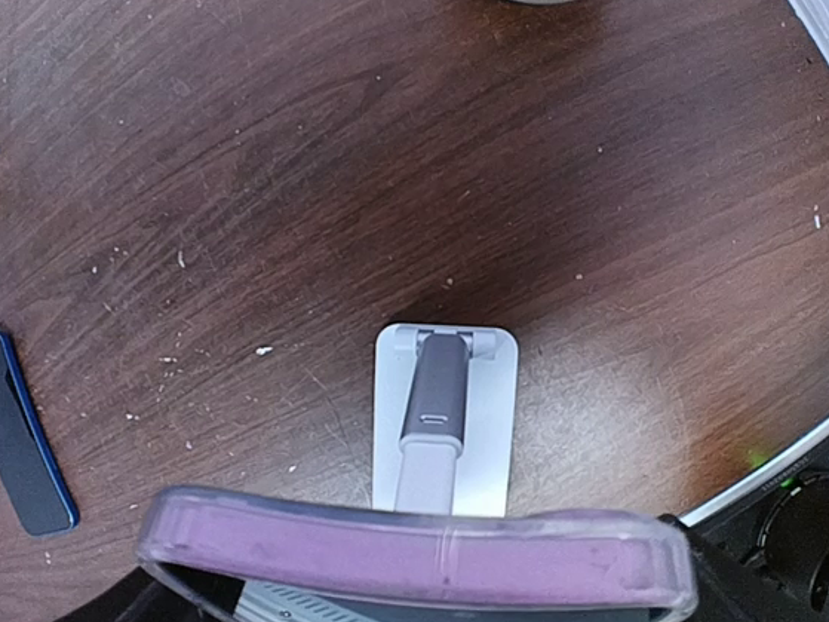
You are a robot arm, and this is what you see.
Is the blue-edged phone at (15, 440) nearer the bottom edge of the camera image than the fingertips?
no
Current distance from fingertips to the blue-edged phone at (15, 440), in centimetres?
34.1
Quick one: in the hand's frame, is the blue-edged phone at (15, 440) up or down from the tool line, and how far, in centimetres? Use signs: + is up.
-11.7
